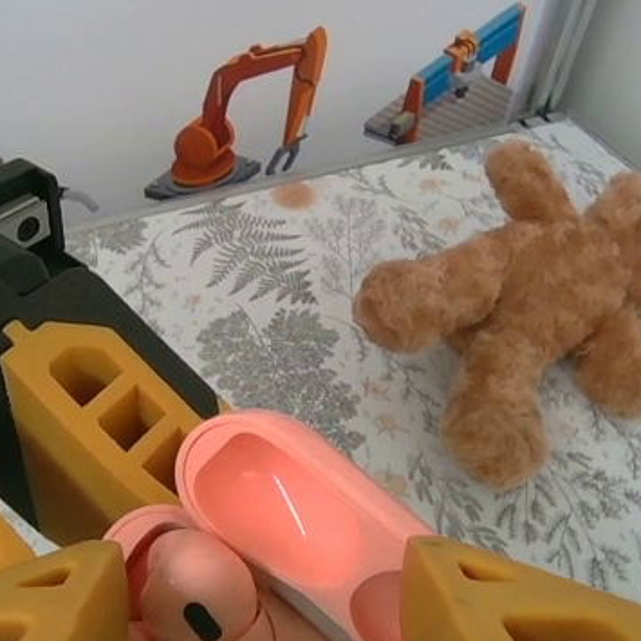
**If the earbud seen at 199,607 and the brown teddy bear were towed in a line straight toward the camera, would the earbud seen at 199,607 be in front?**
yes

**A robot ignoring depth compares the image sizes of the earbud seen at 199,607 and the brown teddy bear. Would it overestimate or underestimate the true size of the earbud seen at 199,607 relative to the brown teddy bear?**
overestimate

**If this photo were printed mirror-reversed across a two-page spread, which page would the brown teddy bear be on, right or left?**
left

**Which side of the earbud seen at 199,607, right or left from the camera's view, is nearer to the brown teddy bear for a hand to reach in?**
right

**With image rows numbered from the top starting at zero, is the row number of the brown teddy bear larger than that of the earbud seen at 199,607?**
no

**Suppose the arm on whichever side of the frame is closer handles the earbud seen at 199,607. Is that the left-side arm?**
yes

